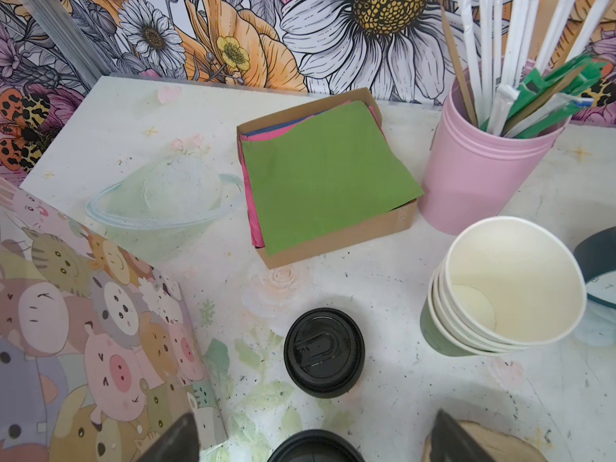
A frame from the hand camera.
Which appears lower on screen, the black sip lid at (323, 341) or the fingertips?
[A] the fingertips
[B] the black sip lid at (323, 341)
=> A
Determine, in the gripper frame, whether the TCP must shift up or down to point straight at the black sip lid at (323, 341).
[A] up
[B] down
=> B
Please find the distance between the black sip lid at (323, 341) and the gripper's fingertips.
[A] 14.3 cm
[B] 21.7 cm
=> B
